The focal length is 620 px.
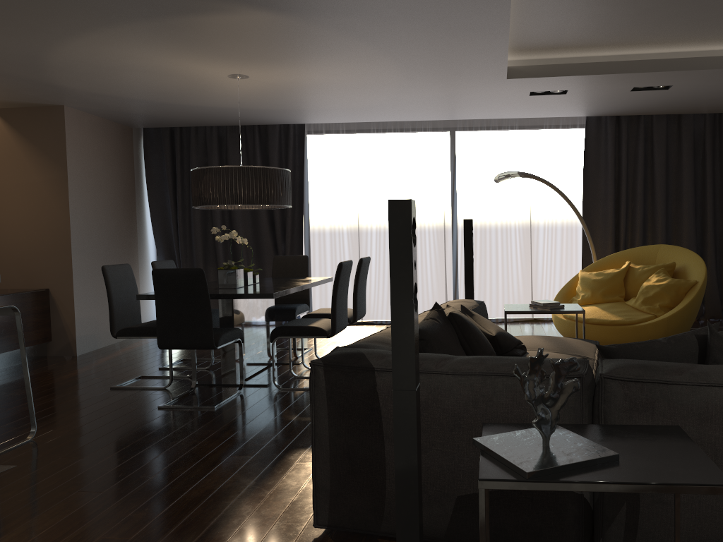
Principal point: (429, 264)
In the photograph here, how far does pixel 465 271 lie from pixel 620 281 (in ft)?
6.14

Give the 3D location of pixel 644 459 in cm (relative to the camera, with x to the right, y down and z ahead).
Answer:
(56, 51, 163)

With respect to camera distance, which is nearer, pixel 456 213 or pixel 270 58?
pixel 270 58

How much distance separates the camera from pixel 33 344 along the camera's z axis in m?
6.03

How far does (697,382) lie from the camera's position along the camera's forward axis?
79.5 inches

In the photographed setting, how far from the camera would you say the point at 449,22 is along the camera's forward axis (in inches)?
155

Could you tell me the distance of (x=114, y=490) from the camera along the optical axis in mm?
2893

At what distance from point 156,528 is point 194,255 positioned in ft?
18.4

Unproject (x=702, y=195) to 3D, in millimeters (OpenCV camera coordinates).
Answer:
(3315, -849, 7558)

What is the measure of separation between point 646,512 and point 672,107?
19.1 ft

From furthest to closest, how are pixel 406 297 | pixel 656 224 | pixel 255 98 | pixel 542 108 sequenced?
pixel 656 224 → pixel 542 108 → pixel 255 98 → pixel 406 297

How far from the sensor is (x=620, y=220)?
7.51 metres

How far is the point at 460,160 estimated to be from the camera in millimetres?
7811

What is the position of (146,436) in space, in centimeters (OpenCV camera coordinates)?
(-167, 101, 367)

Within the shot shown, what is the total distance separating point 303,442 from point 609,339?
3014 millimetres

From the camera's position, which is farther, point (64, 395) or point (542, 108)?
point (542, 108)

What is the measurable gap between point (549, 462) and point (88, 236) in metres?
6.33

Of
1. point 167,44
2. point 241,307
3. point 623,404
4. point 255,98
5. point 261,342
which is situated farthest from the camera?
point 255,98

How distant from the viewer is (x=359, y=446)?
2.30m

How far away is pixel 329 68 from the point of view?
4968 millimetres

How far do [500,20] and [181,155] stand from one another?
5.18 m

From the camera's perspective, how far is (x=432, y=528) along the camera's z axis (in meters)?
2.26

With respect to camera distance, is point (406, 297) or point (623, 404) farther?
point (623, 404)
